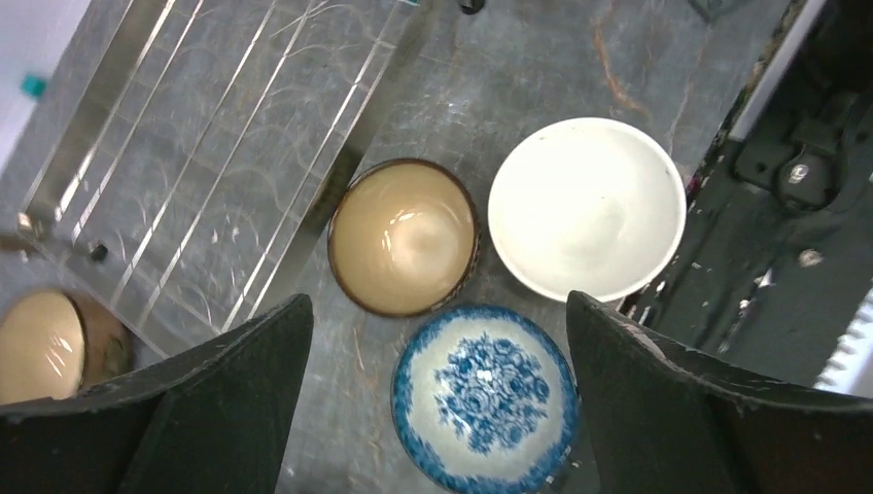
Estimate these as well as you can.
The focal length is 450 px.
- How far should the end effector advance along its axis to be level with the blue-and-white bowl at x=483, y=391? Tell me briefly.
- Approximately 4.4 centimeters.
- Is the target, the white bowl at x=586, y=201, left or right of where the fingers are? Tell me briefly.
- Right for the white bowl at x=586, y=201.
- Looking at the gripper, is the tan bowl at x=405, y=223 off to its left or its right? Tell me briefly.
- Left, no doubt.
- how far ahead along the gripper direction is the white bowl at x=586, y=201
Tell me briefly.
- About 13.8 centimeters along the axis.
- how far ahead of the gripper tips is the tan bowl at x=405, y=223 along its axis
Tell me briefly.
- Still 16.0 centimeters.
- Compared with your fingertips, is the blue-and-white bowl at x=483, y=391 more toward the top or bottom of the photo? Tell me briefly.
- The blue-and-white bowl at x=483, y=391 is nearer the bottom of the photo than the fingertips.
